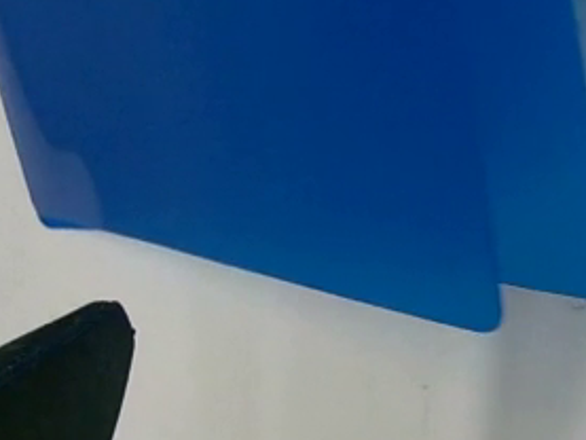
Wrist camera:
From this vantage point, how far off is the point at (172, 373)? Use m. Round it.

0.40 m

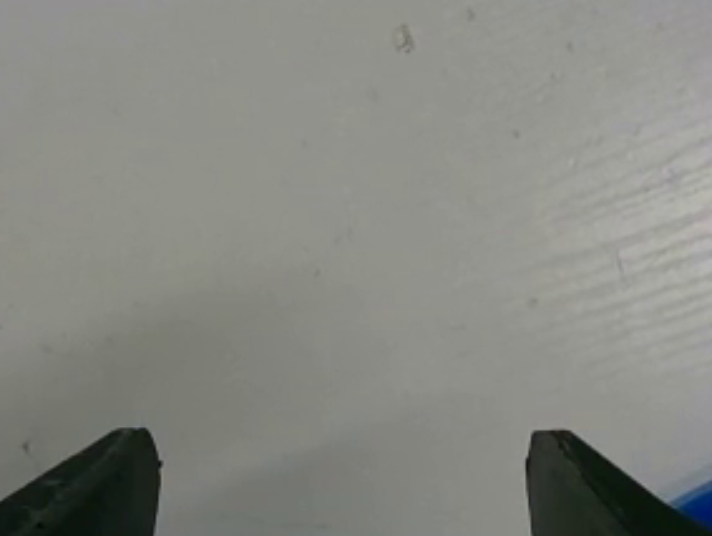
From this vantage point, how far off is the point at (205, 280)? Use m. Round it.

0.25 m

